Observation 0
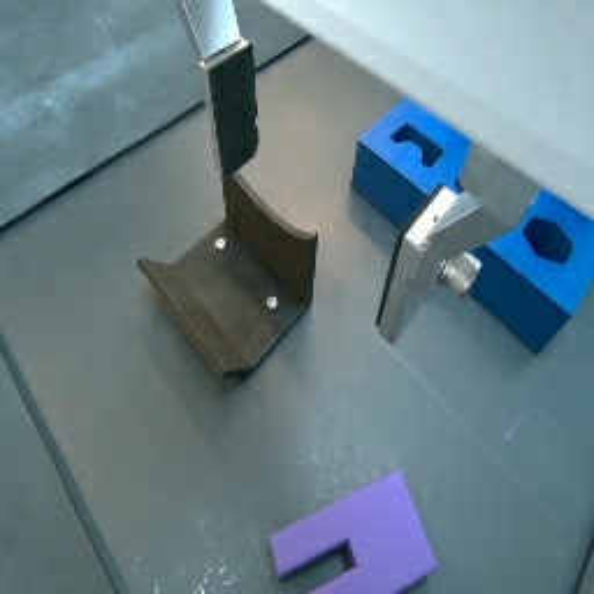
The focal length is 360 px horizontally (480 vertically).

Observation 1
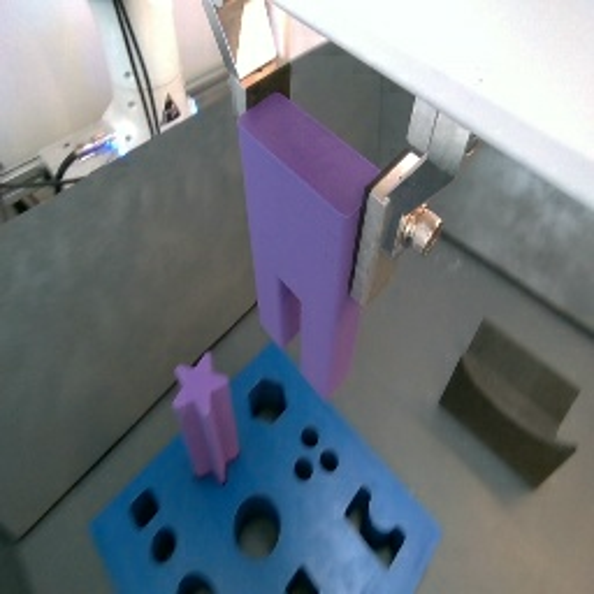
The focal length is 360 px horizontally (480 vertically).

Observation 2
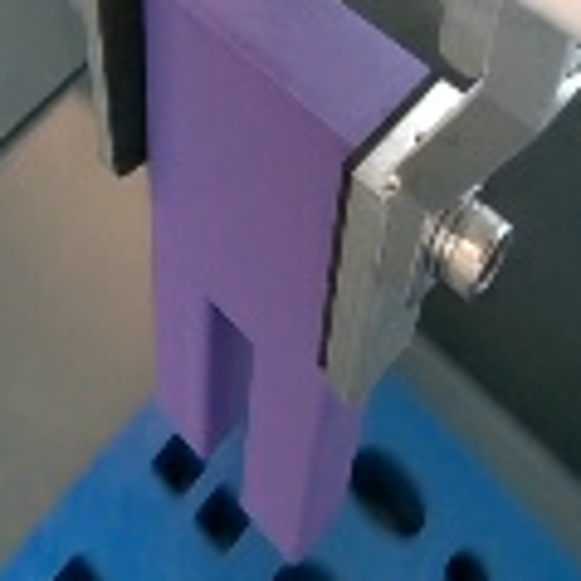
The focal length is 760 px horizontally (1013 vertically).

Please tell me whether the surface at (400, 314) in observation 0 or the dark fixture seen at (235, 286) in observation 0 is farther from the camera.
dark fixture seen at (235, 286) in observation 0

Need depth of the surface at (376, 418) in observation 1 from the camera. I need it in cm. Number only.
44.1

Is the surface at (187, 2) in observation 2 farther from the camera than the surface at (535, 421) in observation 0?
No.

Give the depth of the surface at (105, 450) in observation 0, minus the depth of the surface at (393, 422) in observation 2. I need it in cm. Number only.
-13.4

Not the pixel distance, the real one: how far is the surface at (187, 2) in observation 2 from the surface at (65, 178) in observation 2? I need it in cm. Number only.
42.6

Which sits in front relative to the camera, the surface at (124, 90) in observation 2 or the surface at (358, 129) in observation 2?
surface at (358, 129) in observation 2

